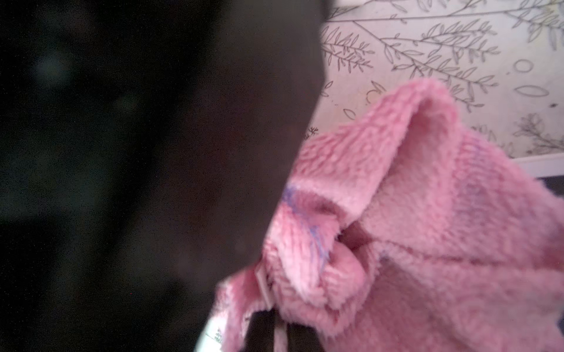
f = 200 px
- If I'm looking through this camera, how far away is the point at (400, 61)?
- Around 9.3 centimeters.
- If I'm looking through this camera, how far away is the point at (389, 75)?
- Around 9.4 centimeters.
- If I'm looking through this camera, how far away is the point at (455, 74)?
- Around 8.9 centimeters.
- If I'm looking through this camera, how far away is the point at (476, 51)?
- Around 8.7 centimeters.
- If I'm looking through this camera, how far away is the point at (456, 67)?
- Around 8.9 centimeters.
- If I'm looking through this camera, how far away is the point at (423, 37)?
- Around 9.2 centimeters.
